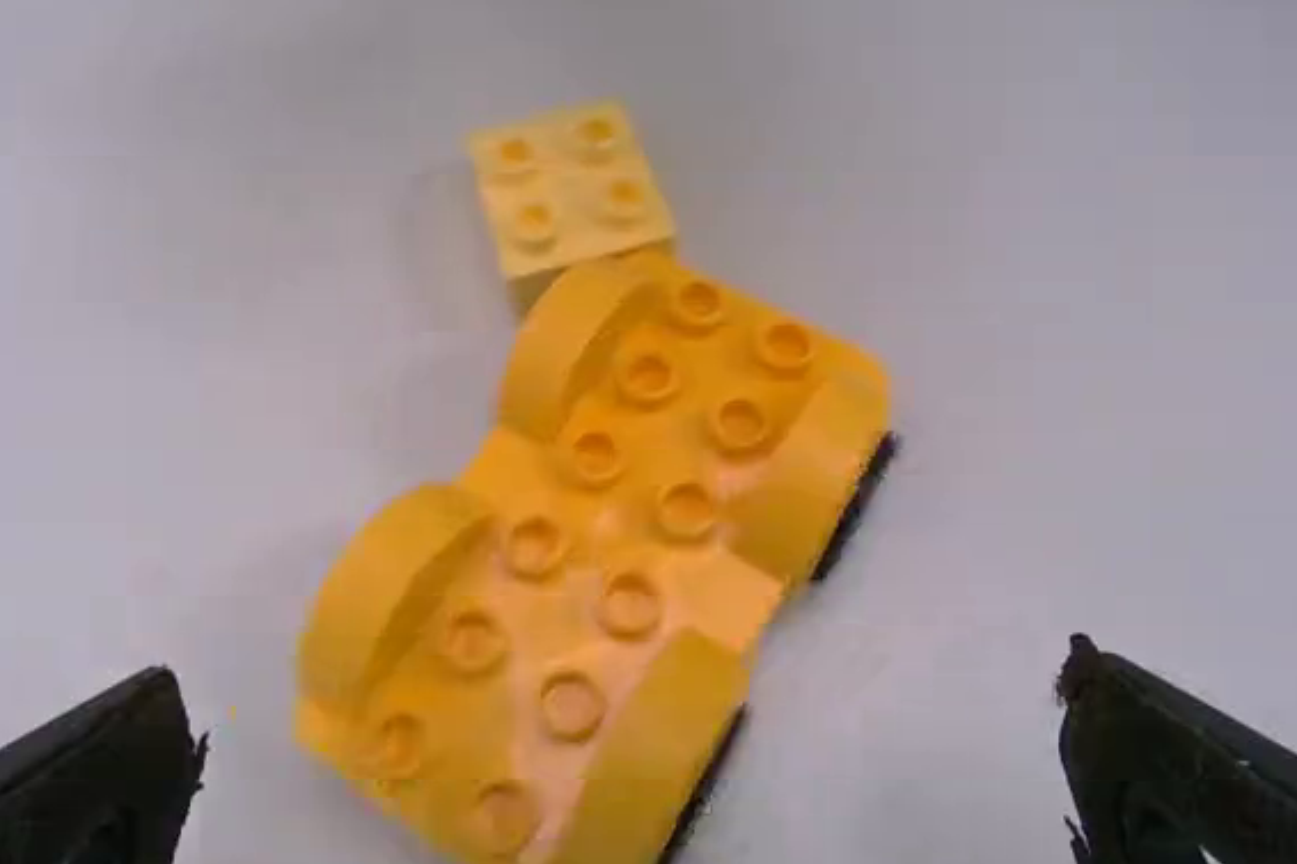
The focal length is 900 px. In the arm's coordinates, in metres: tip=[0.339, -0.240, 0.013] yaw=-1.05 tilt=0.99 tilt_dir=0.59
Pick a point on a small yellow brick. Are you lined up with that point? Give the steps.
Small yellow brick: pixel (569, 195)
Going straight down, the gripper lands at: (642, 739)
Offset right in the image ≈ -0.013 m
Offset up in the image ≈ 0.095 m
Image right, in the arm's axes = (cos(yaw), sin(yaw)) = (cos(-1.05), sin(-1.05)) = (0.498, -0.867)
Image up, in the arm's axes = (-sin(yaw), cos(yaw)) = (0.867, 0.498)
Move = offset right × image right + offset up × image up = -0.013 × (0.498, -0.867) + 0.095 × (0.867, 0.498) = (0.076, 0.059) m
Target = tip + move = (0.339, -0.240) + (0.076, 0.059) = (0.415, -0.181) m
Length of the move = √(0.076² + 0.059²) = 0.096 m
Lined up (within 0.02 m)? 0.096 ≥ 0.02, so no
